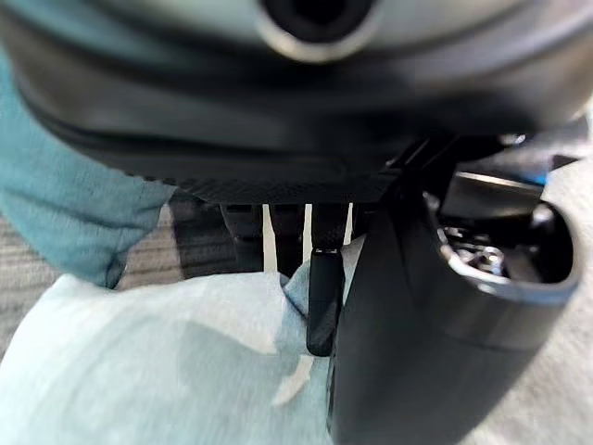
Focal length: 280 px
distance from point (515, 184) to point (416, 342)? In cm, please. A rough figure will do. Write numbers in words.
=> Four centimetres
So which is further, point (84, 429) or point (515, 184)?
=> Point (84, 429)
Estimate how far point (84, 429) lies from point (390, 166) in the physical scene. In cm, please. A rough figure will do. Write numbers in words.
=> Sixteen centimetres
